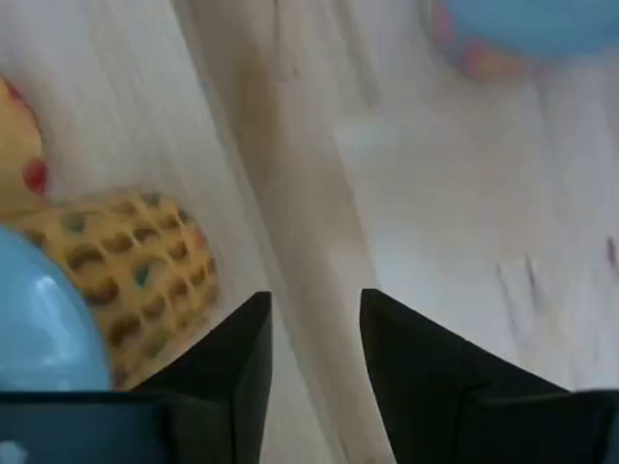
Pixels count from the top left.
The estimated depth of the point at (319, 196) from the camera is 17.2 centimetres.
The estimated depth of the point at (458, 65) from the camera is 15.1 centimetres.
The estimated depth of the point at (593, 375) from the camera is 16.6 centimetres.
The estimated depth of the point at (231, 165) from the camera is 13.2 centimetres.
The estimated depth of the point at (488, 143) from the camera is 15.5 centimetres.
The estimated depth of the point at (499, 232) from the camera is 16.1 centimetres.
